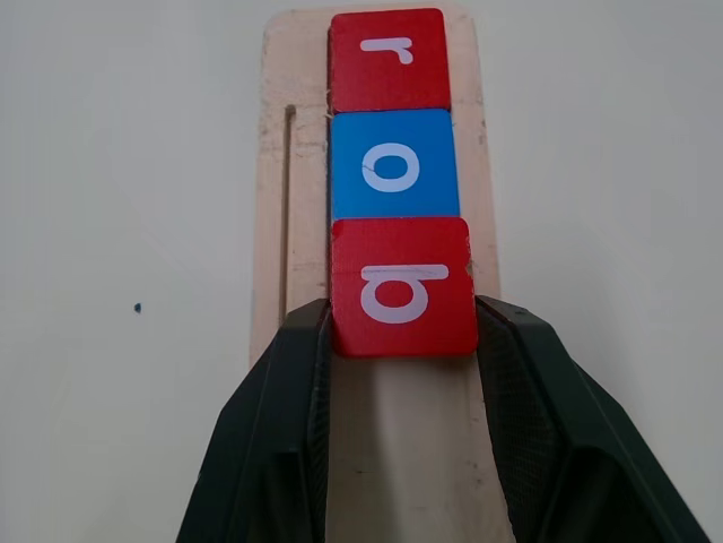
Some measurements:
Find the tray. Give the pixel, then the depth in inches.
(271, 170), 5 in
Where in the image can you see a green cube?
No green cube in view, so I can't say.
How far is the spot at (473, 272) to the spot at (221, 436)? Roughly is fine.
3 in
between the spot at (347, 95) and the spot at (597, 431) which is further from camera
the spot at (347, 95)
